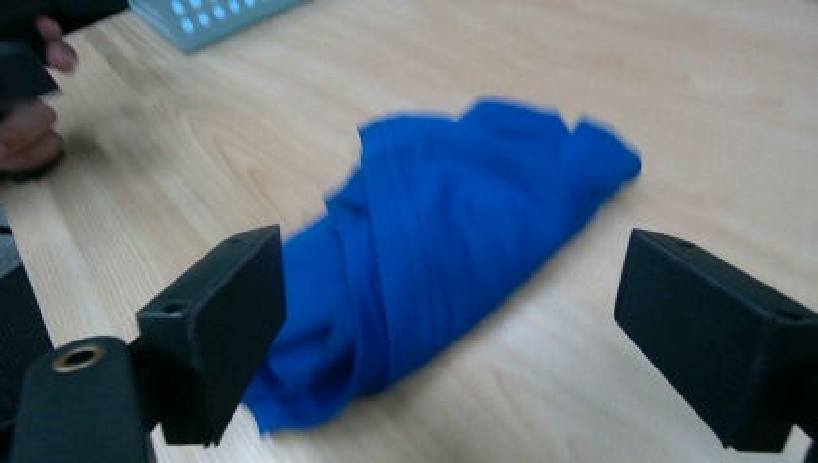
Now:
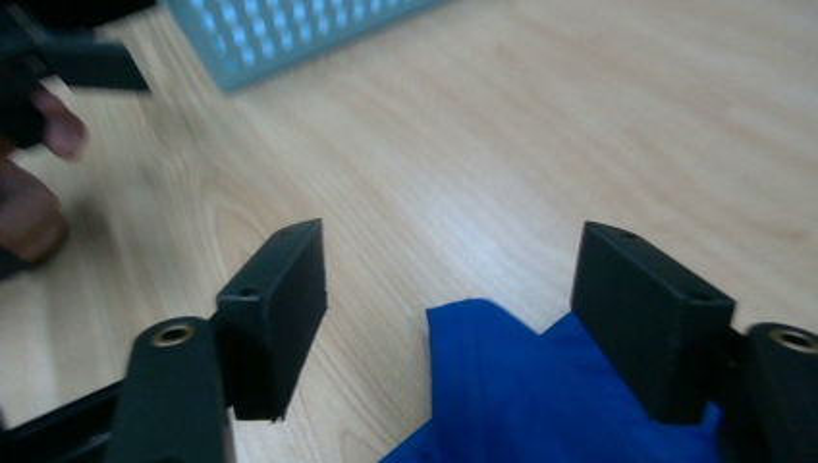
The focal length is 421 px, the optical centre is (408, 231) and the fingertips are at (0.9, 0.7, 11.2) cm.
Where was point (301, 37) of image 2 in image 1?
[247, 4]
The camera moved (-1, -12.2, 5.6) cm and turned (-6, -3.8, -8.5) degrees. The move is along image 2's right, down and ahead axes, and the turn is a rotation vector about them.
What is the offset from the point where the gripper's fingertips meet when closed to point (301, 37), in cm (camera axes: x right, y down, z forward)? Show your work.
Same point in image 1: (247, 4)
Lens distortion: small
Without the rotation = (247, 4) rotated by (6, 3.8, 8.5) degrees = (308, -72)
Shift in y = -72 − 37 = -109 px
Pixels from centre = -72 − 231 = -303 px
Depth = (focal length × move down − pixels from centre × move ahead) ÷ shift = (421 × (-12.2) − (-303) × 5.6) ÷ (-109) = (-5136.2 − (-1696.8)) ÷ (-109) = -3439.4 ÷ (-109) = 31.6 cm
Right of the camera = (x − centre x) × depth ÷ focal length = (301 − 408) × 31.6 ÷ 421 = -8.0 cm
Down from the camera = (y − centre y) × depth ÷ focal length = (37 − 231) × 31.6 ÷ 421 = -14.6 cm
Offset = (right, down, depth) − fingertips = (-8.0, -14.6, 31.6) − (0.9, 0.7, 11.2) = (-8.9, -15.3, 20.4) cm
Between the fingers? no
